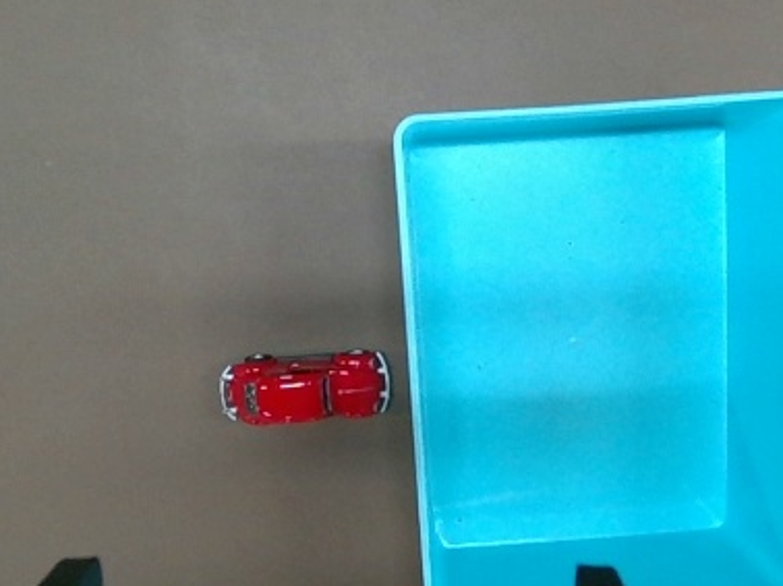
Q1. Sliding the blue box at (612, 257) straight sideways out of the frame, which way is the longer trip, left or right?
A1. left

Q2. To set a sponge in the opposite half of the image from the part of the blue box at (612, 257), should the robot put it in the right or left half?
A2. left

